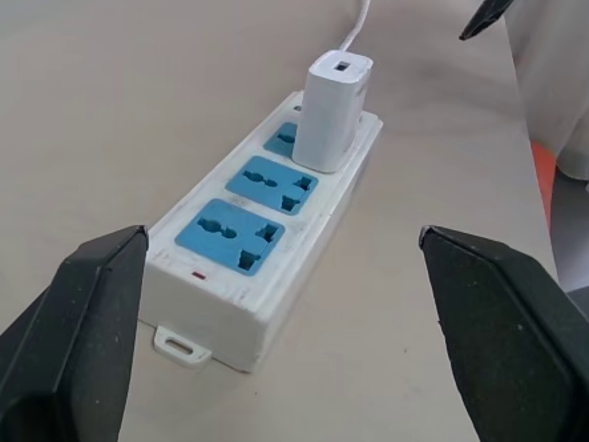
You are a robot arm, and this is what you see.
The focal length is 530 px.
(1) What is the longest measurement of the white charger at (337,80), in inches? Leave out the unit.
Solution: 2.2
